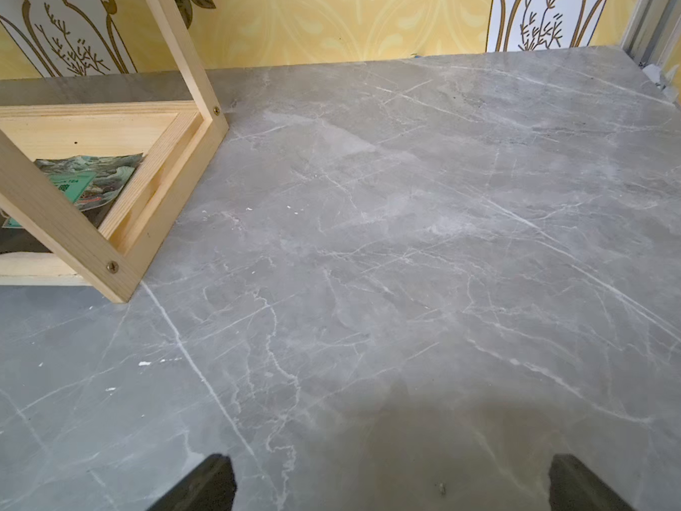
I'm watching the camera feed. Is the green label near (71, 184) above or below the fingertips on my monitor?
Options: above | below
above
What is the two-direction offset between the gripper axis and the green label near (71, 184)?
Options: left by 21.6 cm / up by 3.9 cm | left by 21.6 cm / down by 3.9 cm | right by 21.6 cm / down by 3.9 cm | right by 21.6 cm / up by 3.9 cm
left by 21.6 cm / up by 3.9 cm
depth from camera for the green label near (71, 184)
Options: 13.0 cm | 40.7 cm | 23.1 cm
23.1 cm
